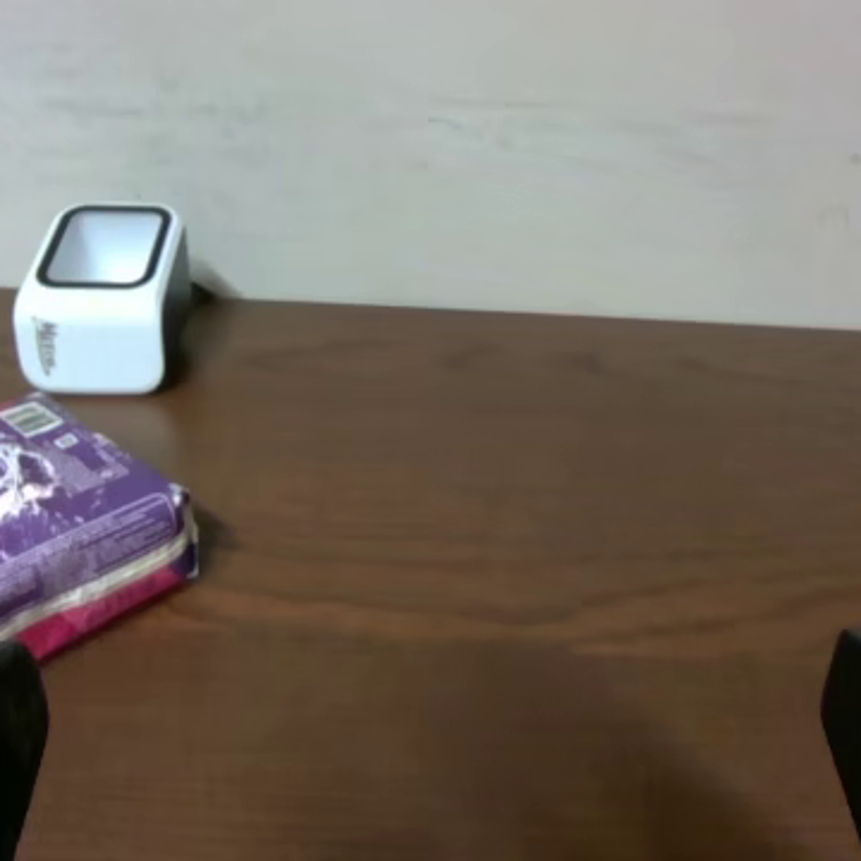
Left/right offset of the printed barcode located at (x=32, y=419) with respect to the end effector? In meters, please. Round it. Left: 0.18 m
